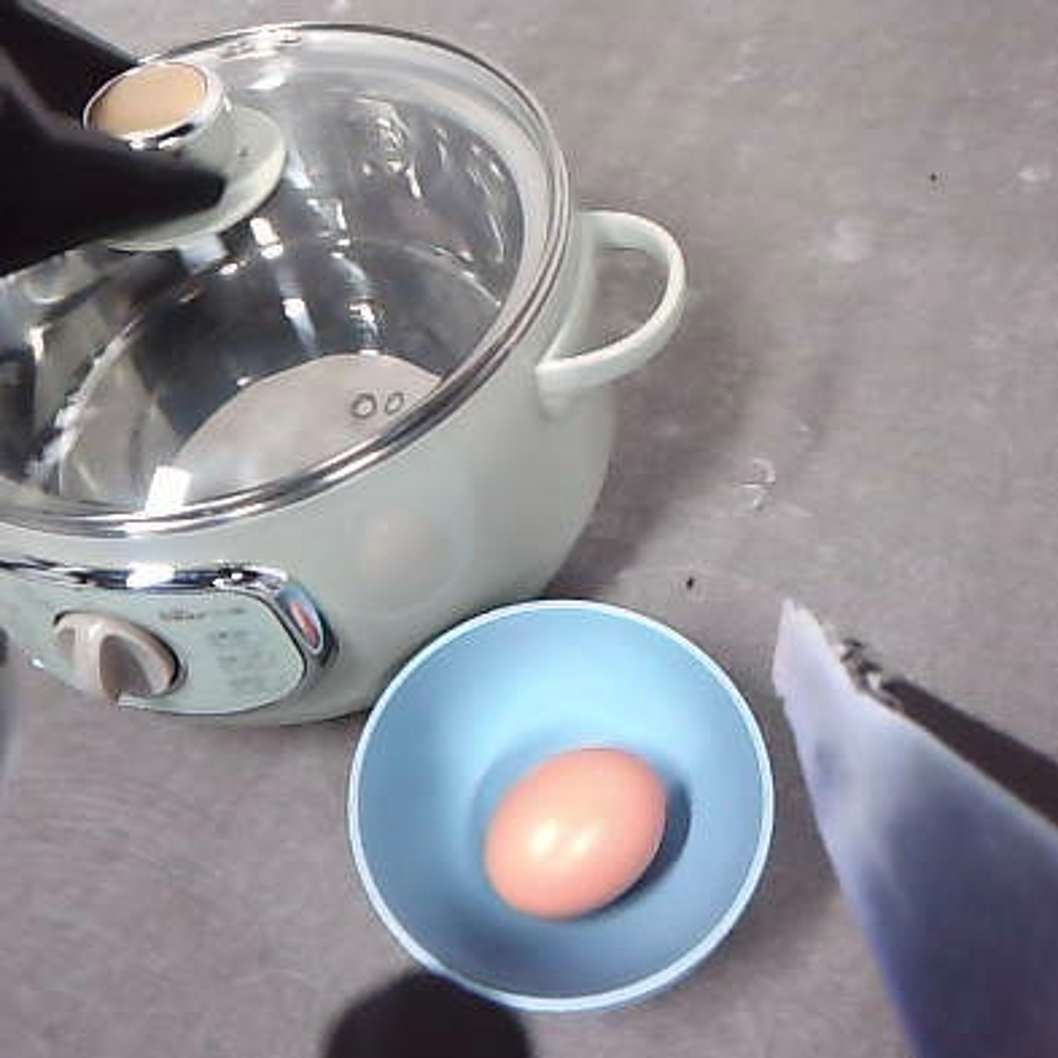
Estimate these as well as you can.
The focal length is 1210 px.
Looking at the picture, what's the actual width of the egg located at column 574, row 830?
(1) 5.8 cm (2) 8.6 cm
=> (1) 5.8 cm
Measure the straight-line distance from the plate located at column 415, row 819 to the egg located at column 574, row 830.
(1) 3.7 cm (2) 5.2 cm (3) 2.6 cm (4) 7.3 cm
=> (2) 5.2 cm
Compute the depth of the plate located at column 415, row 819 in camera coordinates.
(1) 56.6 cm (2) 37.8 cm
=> (2) 37.8 cm
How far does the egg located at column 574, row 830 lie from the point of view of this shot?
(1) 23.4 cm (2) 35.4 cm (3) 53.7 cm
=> (2) 35.4 cm
